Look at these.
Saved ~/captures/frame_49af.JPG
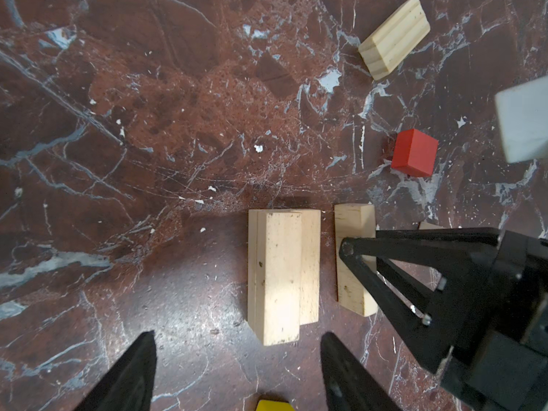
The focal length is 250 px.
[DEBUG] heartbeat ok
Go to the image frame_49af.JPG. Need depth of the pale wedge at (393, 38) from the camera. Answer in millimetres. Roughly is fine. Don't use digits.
One hundred eighty-nine millimetres

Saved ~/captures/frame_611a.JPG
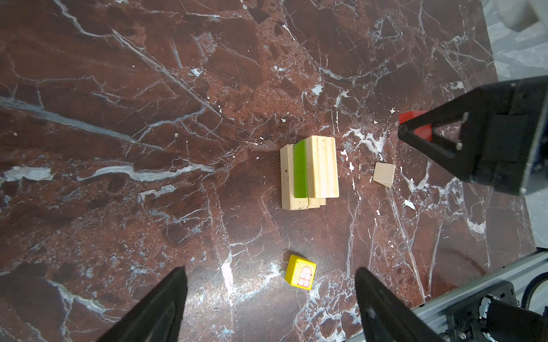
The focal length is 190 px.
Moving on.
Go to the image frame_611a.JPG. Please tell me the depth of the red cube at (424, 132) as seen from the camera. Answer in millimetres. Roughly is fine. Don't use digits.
Two hundred five millimetres

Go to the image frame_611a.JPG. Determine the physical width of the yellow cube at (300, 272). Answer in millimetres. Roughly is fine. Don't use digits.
Thirty-four millimetres

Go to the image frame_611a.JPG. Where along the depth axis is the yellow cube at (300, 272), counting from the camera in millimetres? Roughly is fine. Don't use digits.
Two hundred thirty-one millimetres

